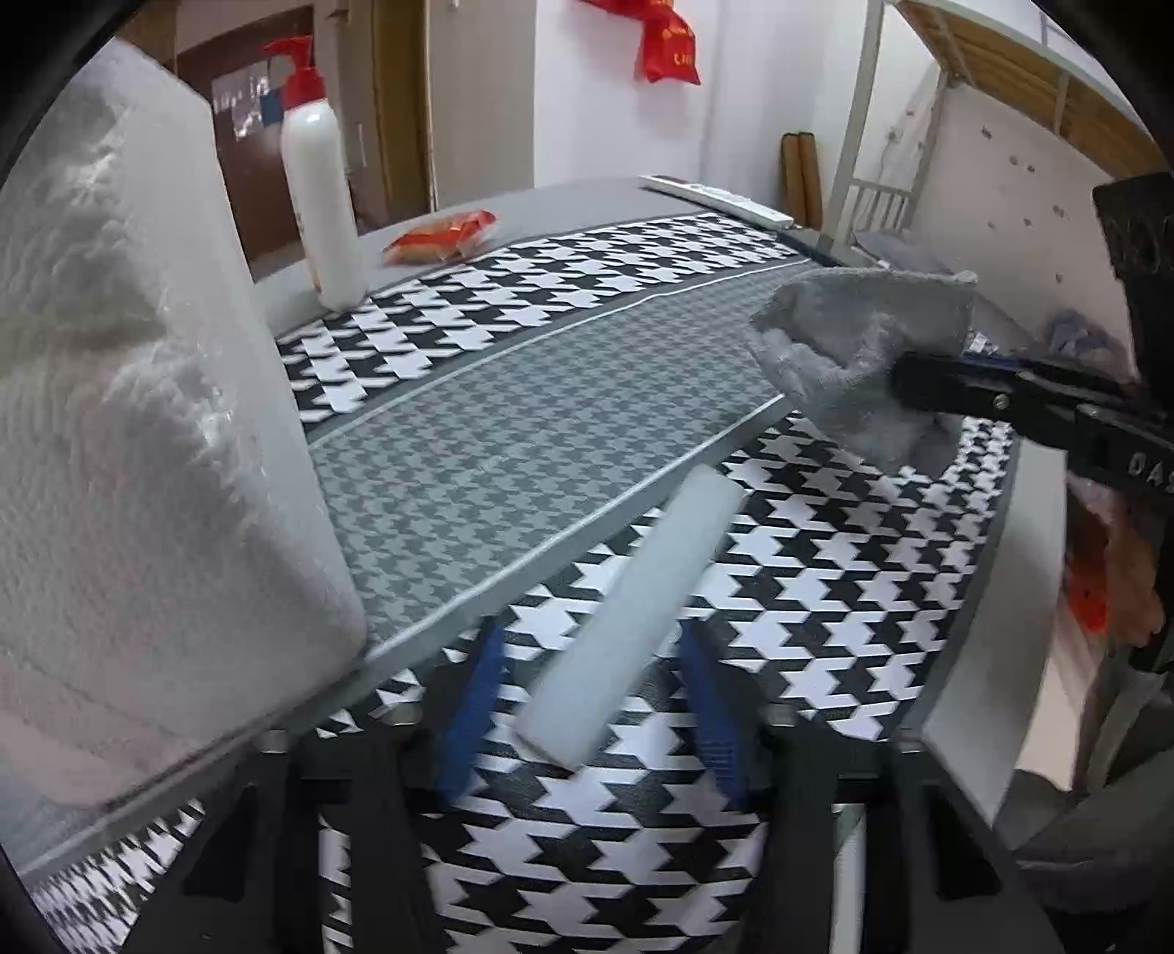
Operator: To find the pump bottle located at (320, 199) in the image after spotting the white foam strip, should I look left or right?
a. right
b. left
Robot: b. left
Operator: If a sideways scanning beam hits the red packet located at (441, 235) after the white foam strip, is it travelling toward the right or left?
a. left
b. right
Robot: a. left
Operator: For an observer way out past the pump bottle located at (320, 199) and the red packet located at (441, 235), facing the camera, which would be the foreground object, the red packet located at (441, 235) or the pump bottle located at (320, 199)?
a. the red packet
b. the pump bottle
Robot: a. the red packet
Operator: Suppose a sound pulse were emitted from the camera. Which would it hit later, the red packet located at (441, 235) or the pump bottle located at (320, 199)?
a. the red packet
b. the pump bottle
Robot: a. the red packet
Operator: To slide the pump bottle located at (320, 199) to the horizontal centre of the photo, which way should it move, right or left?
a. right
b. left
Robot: a. right
